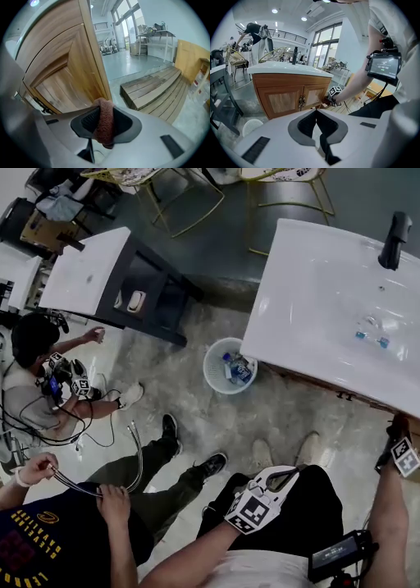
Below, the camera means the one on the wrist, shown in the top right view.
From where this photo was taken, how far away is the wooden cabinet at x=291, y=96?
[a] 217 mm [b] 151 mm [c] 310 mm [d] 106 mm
[c] 310 mm
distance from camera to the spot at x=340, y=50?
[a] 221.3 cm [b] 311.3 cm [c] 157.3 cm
[a] 221.3 cm
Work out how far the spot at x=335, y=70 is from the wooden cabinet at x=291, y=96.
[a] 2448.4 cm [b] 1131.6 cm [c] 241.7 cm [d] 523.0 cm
[c] 241.7 cm
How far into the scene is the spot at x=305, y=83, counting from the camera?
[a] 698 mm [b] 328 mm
[b] 328 mm
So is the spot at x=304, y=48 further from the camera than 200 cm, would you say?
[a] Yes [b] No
[a] Yes
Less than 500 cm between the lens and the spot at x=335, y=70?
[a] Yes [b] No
[a] Yes
